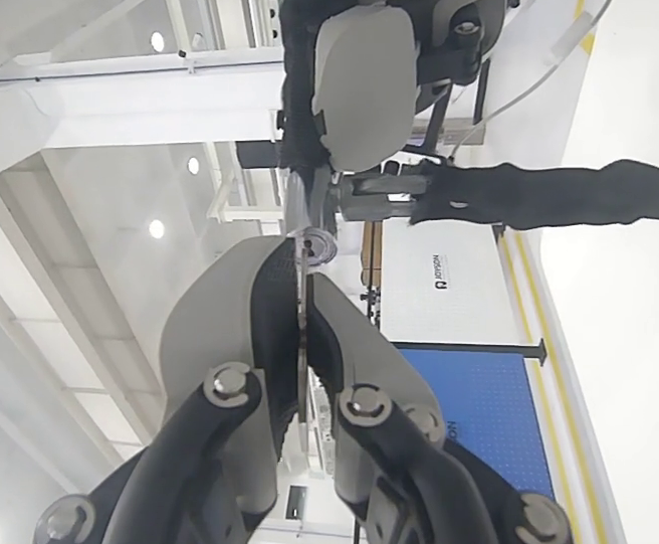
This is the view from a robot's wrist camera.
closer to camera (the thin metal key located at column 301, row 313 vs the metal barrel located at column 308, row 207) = The thin metal key
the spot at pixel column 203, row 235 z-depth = 21.5 ft
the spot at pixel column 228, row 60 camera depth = 13.9 ft
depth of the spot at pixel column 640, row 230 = 1.7 ft
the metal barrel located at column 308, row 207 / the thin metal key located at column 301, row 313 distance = 0.2 ft
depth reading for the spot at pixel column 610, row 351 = 1.8 ft
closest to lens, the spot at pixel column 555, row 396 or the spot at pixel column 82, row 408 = The spot at pixel column 555, row 396
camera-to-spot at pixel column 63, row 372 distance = 17.8 ft
